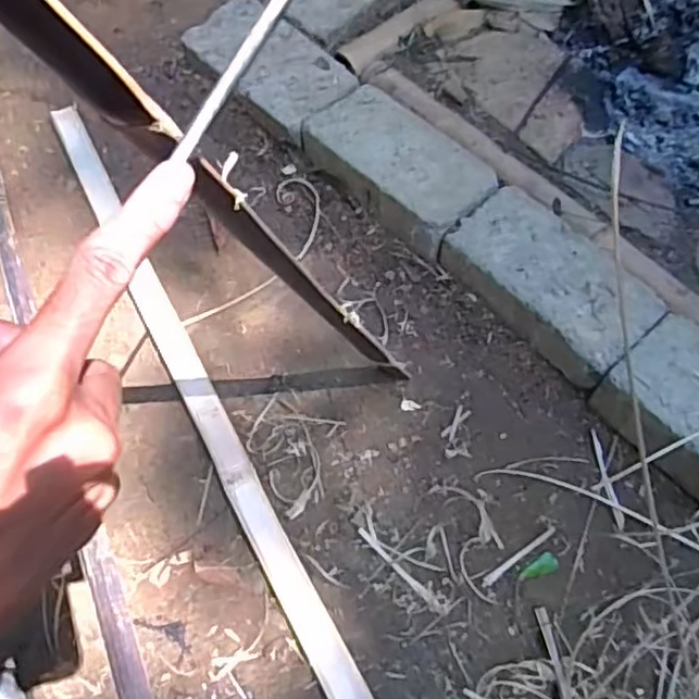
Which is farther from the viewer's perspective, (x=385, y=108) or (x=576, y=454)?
(x=385, y=108)

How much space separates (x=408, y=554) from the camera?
2.065ft

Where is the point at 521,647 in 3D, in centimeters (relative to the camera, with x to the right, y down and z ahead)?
(14.5, 25.2, 59.5)

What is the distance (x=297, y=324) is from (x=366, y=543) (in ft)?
0.787

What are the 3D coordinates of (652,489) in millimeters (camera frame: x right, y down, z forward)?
(286, 132, 661)

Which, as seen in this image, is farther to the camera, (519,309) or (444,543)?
(519,309)

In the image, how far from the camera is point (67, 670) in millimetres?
581

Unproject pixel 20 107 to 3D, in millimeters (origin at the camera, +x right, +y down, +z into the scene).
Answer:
(-407, -299, 869)

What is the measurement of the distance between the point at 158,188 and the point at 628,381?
51.8cm

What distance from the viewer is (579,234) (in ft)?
2.342

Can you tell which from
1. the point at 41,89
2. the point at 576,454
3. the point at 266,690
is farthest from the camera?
the point at 41,89

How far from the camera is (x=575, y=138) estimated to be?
2.583ft

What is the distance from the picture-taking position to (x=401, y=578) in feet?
2.057

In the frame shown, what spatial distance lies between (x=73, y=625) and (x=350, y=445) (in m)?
0.289

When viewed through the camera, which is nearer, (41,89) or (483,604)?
(483,604)

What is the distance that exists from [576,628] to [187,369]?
0.430 m

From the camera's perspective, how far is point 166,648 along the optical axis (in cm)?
59.5

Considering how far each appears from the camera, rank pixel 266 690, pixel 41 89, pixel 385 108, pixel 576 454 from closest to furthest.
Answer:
pixel 266 690 < pixel 576 454 < pixel 385 108 < pixel 41 89

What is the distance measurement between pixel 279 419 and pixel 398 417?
0.383 feet

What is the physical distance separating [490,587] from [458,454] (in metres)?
0.124

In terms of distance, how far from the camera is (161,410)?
69.6 centimetres

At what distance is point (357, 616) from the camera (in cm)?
61.3

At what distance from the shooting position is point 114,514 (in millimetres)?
651
